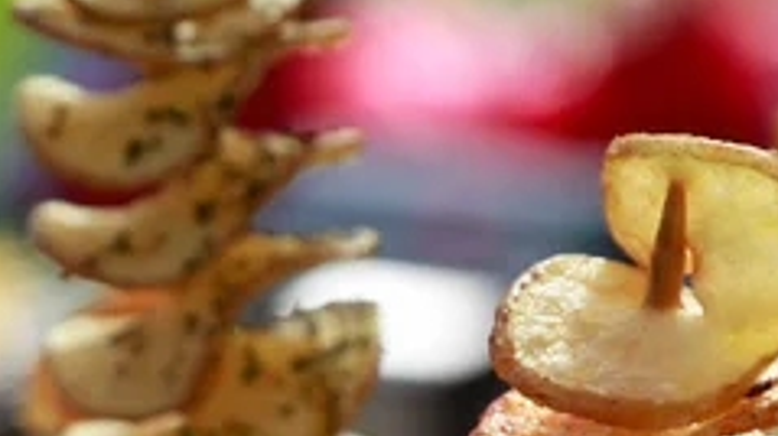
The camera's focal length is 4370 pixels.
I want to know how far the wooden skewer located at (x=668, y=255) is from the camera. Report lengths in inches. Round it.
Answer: 21 inches.
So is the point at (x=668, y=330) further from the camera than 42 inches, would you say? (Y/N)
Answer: N.
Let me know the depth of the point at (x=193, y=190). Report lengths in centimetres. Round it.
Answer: 67 centimetres.
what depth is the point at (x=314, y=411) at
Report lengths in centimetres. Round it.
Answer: 67 centimetres.
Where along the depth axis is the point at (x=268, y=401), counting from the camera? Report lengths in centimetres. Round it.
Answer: 67 centimetres.
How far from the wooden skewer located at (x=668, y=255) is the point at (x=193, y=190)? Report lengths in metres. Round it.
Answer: 0.14 metres.
